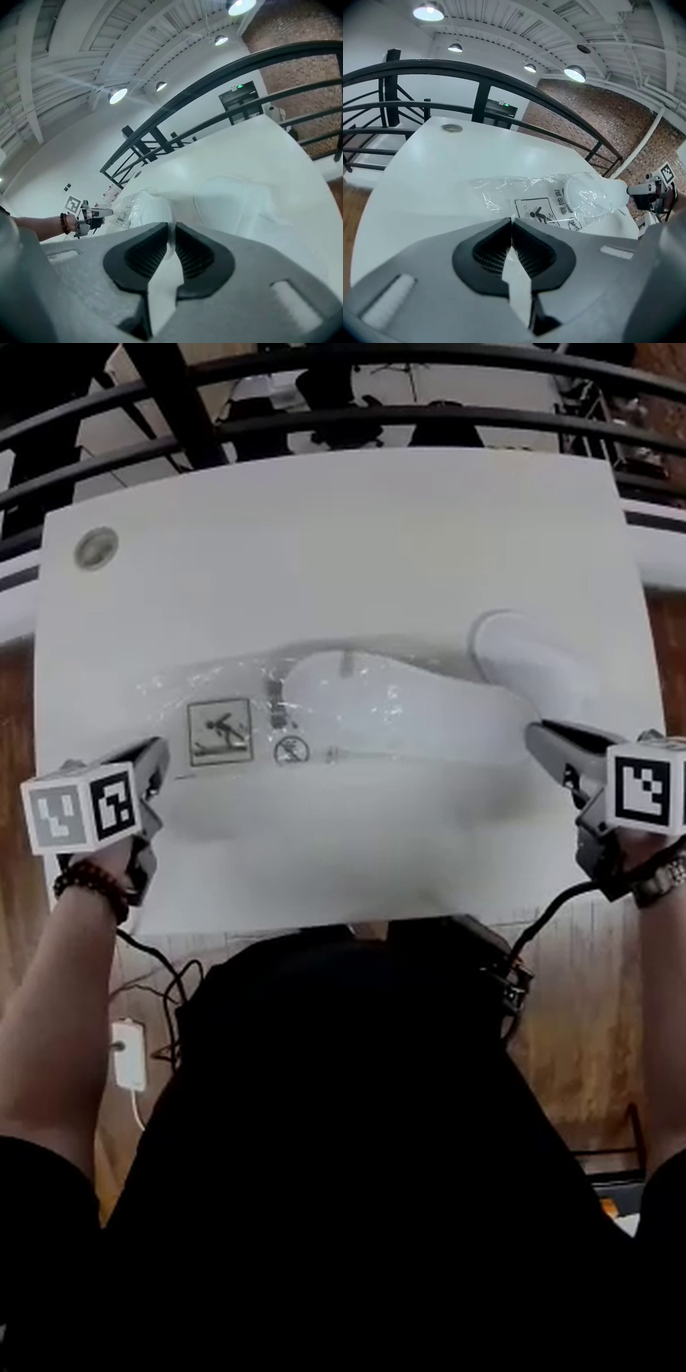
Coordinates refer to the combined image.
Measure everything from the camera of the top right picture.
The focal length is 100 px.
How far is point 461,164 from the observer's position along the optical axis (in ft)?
0.599

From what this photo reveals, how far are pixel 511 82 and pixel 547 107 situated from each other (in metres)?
0.289

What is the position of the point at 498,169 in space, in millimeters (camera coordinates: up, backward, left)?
(4, -212, 33)

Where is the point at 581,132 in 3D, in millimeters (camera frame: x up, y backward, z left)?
(1254, -2821, -2176)

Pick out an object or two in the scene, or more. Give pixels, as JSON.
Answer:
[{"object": "clear plastic bag", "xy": [511, 191]}, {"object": "round cable port", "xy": [451, 128]}]

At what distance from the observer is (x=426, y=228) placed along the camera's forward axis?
88mm

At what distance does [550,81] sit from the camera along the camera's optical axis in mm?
3873

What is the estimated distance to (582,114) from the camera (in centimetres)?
274.5

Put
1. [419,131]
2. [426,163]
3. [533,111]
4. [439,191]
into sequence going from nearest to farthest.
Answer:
1. [439,191]
2. [426,163]
3. [419,131]
4. [533,111]

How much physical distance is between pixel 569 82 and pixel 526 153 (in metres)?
4.936

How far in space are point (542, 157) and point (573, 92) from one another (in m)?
4.446

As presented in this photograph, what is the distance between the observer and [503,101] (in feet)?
15.116

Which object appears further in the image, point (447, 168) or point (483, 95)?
point (483, 95)

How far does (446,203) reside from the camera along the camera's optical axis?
0.121 meters

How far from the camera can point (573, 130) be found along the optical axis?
10.192 feet

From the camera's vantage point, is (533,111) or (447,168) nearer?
(447,168)

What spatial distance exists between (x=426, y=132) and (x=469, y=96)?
15.420 ft

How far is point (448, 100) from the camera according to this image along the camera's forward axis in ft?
10.169
